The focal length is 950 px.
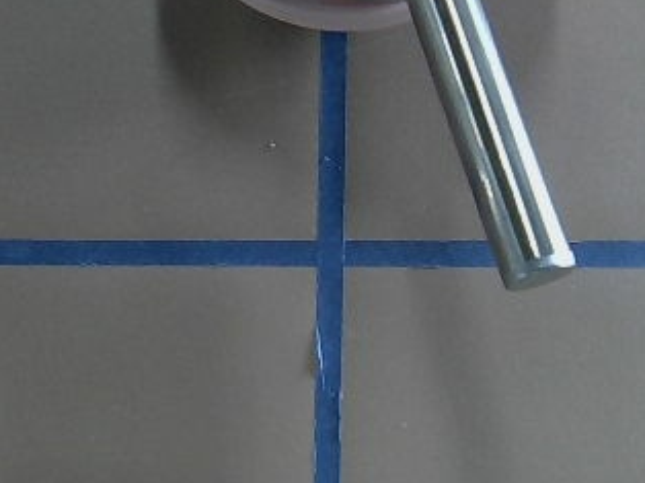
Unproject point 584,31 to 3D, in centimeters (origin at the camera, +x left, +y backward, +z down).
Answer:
(-9.7, -36.8, -7.7)

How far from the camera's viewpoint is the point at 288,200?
1.185ft

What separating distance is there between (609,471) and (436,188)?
12.2 centimetres

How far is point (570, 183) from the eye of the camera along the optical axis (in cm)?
36.0

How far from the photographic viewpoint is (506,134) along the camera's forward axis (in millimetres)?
252

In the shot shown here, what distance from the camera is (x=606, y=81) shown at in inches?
14.38

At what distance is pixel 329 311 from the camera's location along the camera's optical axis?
1.166ft

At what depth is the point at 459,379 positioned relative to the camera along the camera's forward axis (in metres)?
0.35

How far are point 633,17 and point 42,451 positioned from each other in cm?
27.5

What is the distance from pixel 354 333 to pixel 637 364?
4.10 inches

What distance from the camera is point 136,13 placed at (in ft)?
1.22

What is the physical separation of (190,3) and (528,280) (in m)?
0.19

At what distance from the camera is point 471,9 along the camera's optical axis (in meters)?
0.26

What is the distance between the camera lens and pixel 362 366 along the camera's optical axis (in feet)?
1.16

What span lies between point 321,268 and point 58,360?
10.6 centimetres

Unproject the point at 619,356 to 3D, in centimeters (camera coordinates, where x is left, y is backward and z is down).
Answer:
(-10.9, -35.1, 4.2)

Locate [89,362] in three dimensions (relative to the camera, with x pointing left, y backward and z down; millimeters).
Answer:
(88, -354, 46)

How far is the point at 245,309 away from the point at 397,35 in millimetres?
118
